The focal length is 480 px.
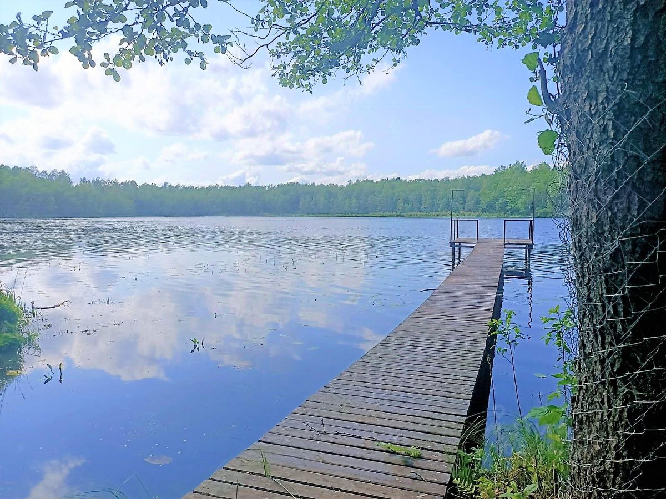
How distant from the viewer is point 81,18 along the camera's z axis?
2.68 metres

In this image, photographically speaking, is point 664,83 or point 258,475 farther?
point 258,475

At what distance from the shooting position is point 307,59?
432 cm

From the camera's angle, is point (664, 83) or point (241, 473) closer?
point (664, 83)

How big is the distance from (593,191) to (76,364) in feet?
26.9

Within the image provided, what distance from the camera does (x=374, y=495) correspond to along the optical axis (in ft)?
9.13

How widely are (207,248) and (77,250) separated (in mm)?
6613

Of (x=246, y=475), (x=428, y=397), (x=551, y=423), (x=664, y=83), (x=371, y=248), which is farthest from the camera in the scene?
(x=371, y=248)

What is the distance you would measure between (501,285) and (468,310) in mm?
6464

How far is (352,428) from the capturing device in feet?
12.1

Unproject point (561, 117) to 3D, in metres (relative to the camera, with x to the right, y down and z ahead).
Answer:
(0.97, -0.56, 2.04)

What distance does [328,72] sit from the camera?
14.7 ft

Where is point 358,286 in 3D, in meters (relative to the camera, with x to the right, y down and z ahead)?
(0.78, 1.15, 14.94)

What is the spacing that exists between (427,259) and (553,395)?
19.4 meters

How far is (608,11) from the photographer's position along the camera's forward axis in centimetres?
178

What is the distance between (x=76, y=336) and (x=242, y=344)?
336cm

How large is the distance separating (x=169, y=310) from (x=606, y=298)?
1111cm

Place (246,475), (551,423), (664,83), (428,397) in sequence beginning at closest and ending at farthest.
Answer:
(664,83) < (551,423) < (246,475) < (428,397)

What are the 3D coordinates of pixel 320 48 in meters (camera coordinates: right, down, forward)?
(-0.11, -1.76, 4.21)

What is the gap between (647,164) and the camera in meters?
1.72

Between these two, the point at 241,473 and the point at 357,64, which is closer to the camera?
the point at 241,473

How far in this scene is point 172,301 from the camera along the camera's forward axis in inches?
502

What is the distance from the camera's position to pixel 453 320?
7574mm
